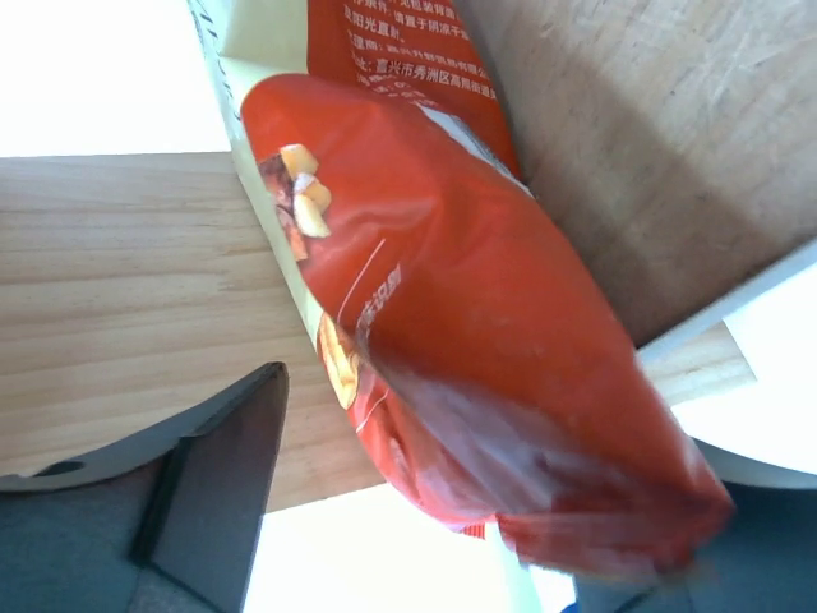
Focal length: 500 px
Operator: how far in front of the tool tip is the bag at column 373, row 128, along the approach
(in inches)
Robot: 0.3 in
